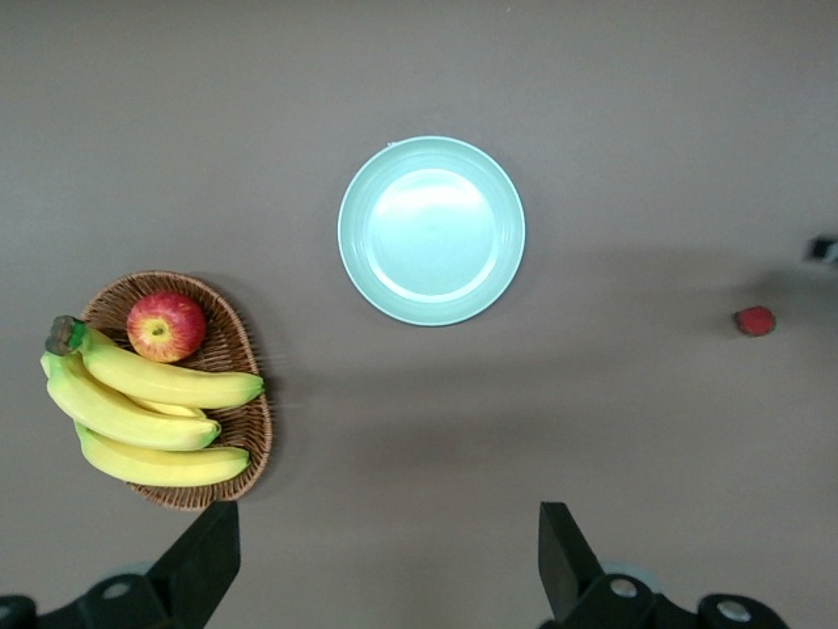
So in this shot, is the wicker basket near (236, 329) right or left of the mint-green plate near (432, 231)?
left

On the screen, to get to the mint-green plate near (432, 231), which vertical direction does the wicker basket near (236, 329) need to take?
up

